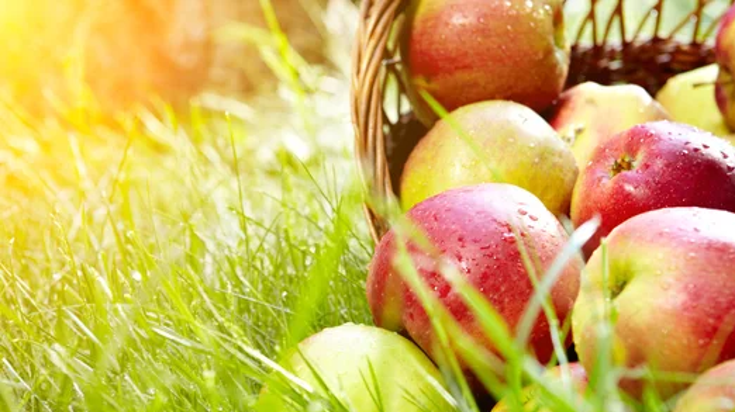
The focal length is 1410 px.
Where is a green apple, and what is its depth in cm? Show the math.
Location: (373, 378)
Edges: (294, 348), (455, 411)
Size in pixels = √((455 − 294)² + (411 − 348)²) = 173 px
Real size ≈ 6.2 cm
Distance = focal length × real size / size in pixels = 1410 × 6.2 / 173 = 50.5 cm
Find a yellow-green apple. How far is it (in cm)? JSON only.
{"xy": [687, 294], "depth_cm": 45.2}
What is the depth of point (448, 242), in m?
0.524
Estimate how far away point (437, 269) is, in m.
0.522
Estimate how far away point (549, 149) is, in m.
0.607
